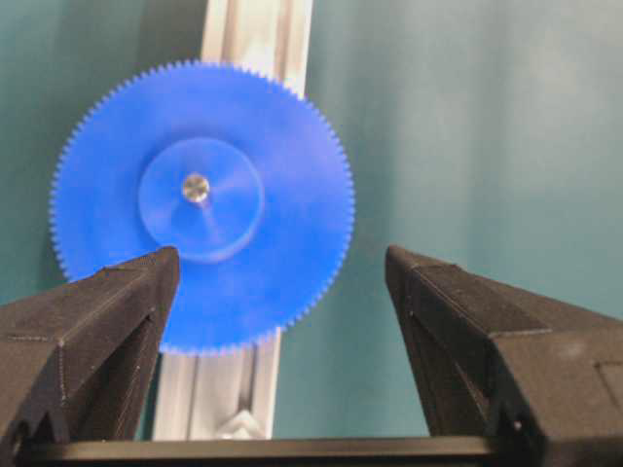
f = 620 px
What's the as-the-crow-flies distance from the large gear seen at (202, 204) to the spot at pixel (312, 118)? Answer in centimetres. About 8 centimetres.
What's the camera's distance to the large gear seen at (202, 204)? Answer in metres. Close to 0.29 metres.
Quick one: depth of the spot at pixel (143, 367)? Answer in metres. Roughly 0.14 metres from the viewpoint.
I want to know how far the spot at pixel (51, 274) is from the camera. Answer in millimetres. The camera is 344 millimetres from the spot at pixel (51, 274).
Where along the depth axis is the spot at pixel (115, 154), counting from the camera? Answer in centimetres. It's about 31 centimetres away.
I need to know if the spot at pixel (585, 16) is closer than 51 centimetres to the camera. Yep
